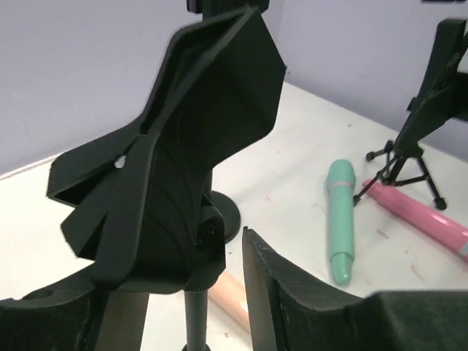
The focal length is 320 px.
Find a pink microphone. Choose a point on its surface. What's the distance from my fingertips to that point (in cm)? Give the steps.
Where the fingertips would meet: pixel (198, 237), depth ~ 14.9 cm
Pink microphone: pixel (447, 231), depth ~ 44.8 cm
Forward = object depth - fingertip depth = 44.8 - 14.9 = 29.9 cm
Right of the fingertips ~ 34.4 cm
Down from the fingertips ~ 3.1 cm
Distance = sqrt(forward**2 + right**2 + down**2) = sqrt(29.9**2 + 34.4**2 + 3.1**2) = 45.7 cm
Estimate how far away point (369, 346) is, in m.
0.04
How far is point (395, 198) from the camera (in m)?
0.50
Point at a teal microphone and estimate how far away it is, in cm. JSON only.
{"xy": [341, 173], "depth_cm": 51.9}
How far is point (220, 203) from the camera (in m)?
0.49
